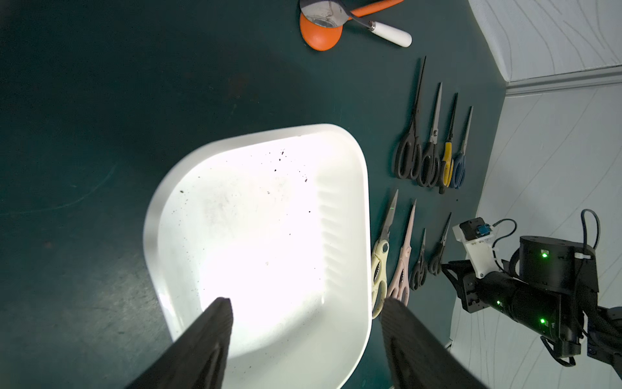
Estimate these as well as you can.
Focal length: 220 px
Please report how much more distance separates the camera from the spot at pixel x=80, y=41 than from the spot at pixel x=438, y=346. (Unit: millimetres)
49
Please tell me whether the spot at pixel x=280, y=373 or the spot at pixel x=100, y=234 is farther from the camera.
spot at pixel x=280, y=373
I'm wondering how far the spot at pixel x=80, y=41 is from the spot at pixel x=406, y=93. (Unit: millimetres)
330
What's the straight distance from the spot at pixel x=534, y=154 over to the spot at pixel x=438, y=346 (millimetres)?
706
